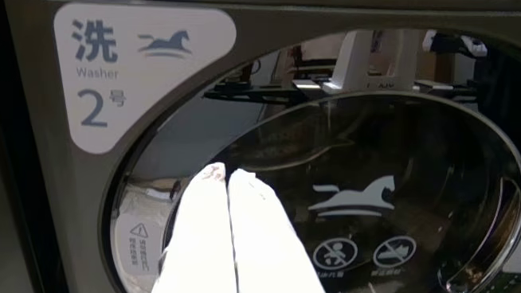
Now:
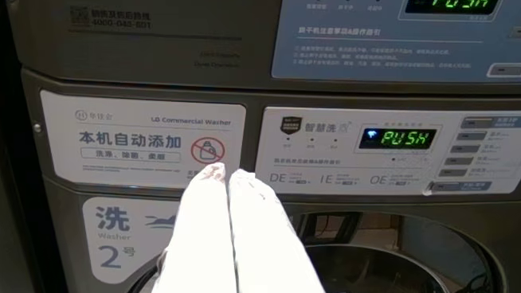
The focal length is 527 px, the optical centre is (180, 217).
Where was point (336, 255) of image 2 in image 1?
[384, 109]
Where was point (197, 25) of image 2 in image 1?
out of view
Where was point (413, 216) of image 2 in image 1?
[499, 37]
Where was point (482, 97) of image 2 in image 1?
out of view
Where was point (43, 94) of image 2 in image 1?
out of view
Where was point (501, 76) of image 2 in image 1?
out of view
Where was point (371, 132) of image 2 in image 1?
out of view
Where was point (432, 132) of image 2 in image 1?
out of view
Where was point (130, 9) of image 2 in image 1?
out of view
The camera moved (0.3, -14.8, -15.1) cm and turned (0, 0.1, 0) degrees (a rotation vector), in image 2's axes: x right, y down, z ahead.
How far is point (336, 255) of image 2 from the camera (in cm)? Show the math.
Same point in image 1: (384, 109)
Lens distortion: small
Corrected for the turn = (384, 109) rotated by (0, -0.1, 0) degrees = (383, 109)
Disparity in y = 109 - 255 = -146 px
Pixels from centre = 109 - 217 = -108 px
Depth = (focal length * move down - pixels from centre * move ahead) / disparity = (527 * (-14.8) - (-108) * (-15.1)) / (-146) = (-7799.6 - 1630.8) / (-146) = -9430.4 / (-146) = 64.6 cm
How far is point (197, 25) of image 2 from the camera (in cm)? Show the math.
Same point in image 1: out of view, so can't triangulate
Depth by eye ≈ 42.4 cm
